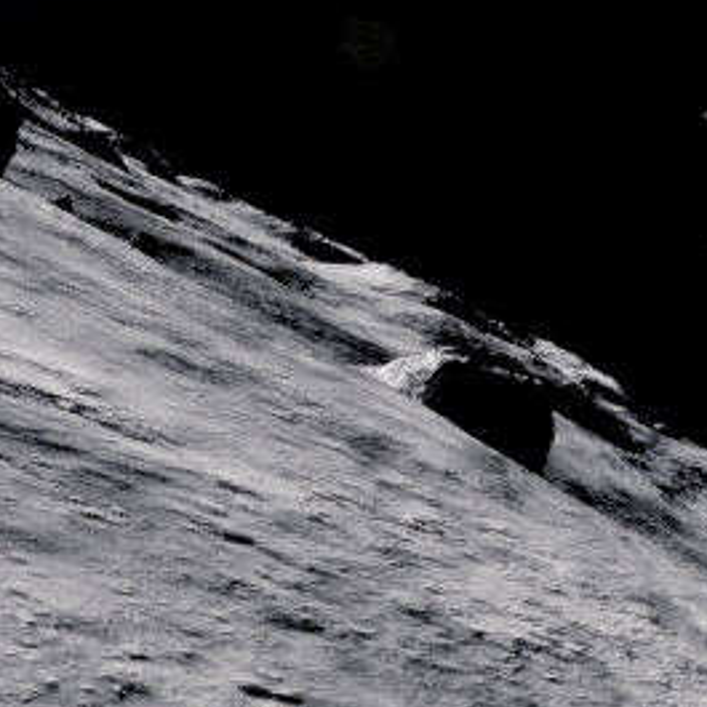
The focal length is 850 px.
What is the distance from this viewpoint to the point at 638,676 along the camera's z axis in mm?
20296

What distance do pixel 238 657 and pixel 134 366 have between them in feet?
51.3

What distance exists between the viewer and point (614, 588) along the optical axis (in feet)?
97.0

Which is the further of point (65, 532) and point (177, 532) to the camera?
point (177, 532)

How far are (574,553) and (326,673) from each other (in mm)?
21948

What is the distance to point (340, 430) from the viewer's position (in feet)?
109

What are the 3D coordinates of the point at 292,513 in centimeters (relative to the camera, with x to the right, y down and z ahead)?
(-111, 321, 1925)

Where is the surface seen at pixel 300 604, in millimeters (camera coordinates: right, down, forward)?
(-678, 3760, 14390)

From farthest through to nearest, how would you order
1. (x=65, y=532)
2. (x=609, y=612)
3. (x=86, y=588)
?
(x=609, y=612) > (x=65, y=532) > (x=86, y=588)

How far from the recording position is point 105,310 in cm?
3256

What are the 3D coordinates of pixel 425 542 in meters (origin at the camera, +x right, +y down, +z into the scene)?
(2.02, 4.65, 22.77)

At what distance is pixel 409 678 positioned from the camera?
13.6 metres

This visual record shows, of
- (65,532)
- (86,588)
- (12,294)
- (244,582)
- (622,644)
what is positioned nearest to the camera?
(86,588)

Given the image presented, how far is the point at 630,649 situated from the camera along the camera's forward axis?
22.4 m

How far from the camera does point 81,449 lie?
650 inches

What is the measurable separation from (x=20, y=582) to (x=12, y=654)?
1534 millimetres

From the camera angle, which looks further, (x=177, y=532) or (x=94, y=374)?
(x=94, y=374)

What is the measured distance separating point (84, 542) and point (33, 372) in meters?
8.30

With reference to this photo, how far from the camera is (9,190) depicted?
5311cm

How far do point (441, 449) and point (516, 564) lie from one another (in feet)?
50.8

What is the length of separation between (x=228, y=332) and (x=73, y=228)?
47.2 feet

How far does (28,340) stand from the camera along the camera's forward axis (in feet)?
74.5

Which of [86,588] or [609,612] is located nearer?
[86,588]
